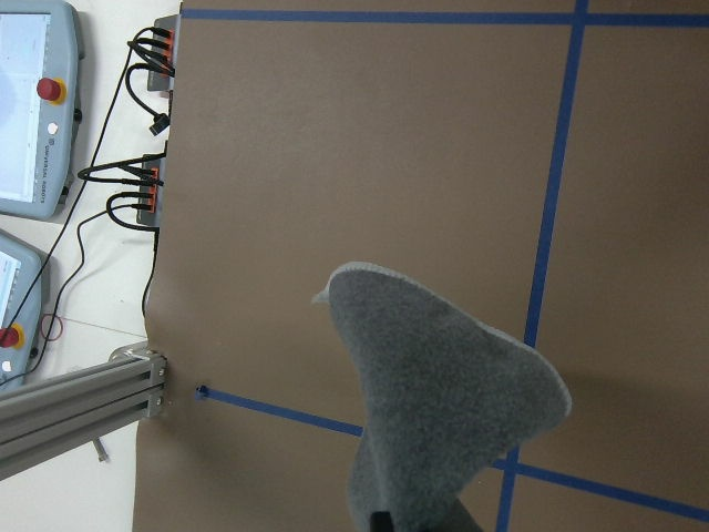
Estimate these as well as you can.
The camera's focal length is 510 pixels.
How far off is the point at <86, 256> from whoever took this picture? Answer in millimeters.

I'd estimate 734 millimeters.

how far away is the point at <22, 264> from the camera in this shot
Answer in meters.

Maybe 0.732 meters.

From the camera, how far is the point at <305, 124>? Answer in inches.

20.0 inches, roughly.

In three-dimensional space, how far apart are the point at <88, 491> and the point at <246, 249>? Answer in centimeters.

Straight line: 49.8 centimeters.

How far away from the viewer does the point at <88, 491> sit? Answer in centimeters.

75.2 centimeters from the camera.

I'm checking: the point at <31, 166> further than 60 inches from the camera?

No

